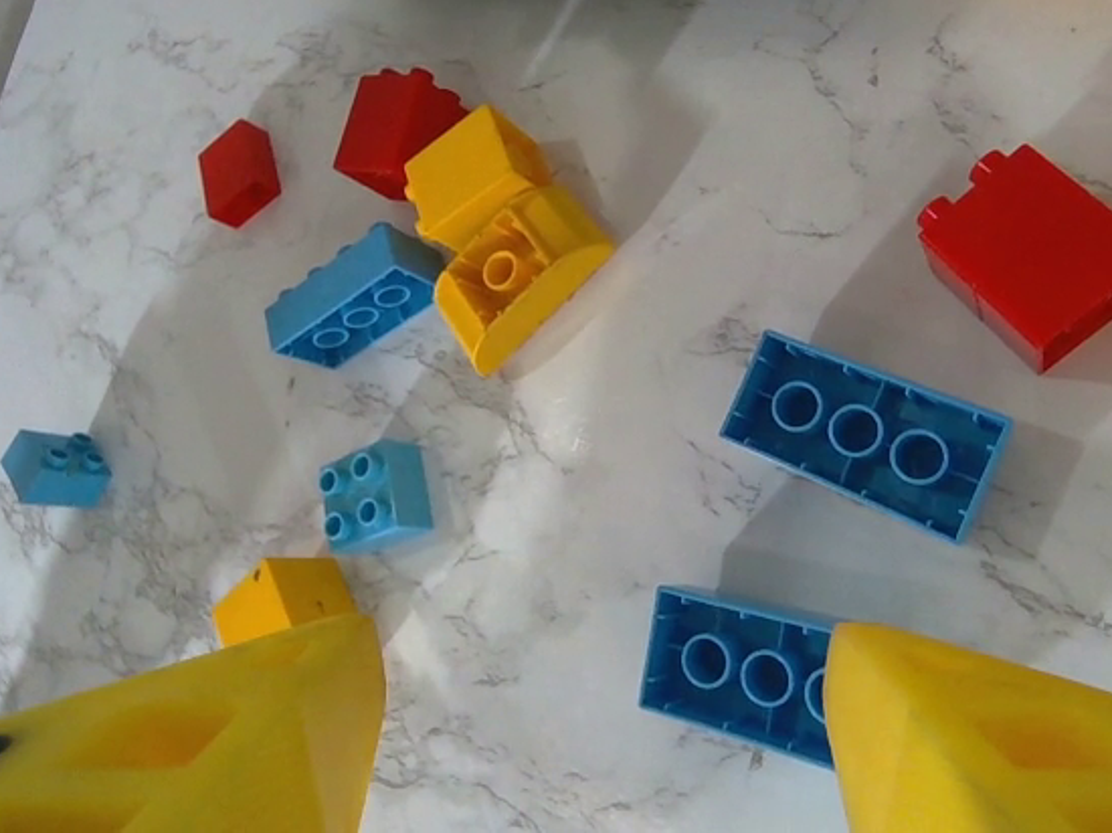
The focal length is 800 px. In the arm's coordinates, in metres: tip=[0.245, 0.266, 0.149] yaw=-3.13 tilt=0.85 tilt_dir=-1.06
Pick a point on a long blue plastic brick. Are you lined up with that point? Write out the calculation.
Long blue plastic brick: at (753, 674)
Spot straight below the gripper: (856, 627)
Error right in the image ≈ -0.022 m
Error up in the image ≈ -0.011 m
Image right, in the arm's axes = (cos(yaw), sin(yaw)) = (cos(-3.13), sin(-3.13)) = (-1.000, -0.012)
Image up, in the arm's axes = (-sin(yaw), cos(yaw)) = (0.012, -1.000)
Move = error right × image right + error up × image up = -0.022 × (-1.000, -0.012) + (-0.011) × (0.012, -1.000) = (0.022, 0.011) m
Goal = tip + move = (0.245, 0.266) + (0.022, 0.011) = (0.267, 0.277) m
Length of the move = √(0.022² + 0.011²) = 0.025 m
Lined up (within 0.02 m)? 0.025 ≥ 0.02, so no
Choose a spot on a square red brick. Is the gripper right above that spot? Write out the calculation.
Square red brick: at (1036, 253)
Spot straight below the gripper: (856, 627)
Error right in the image ≈ 0.053 m
Error up in the image ≈ 0.080 m
Image right, in the arm's axes = (cos(yaw), sin(yaw)) = (cos(-3.13), sin(-3.13)) = (-1.000, -0.012)
Image up, in the arm's axes = (-sin(yaw), cos(yaw)) = (0.012, -1.000)
Move = error right × image right + error up × image up = 0.053 × (-1.000, -0.012) + 0.080 × (0.012, -1.000) = (-0.052, -0.081) m
Goal = tip + move = (0.245, 0.266) + (-0.052, -0.081) = (0.193, 0.185) m
Length of the move = √((-0.052)² + (-0.081)²) = 0.096 m
Lined up (within 0.02 m)? 0.096 ≥ 0.02, so no
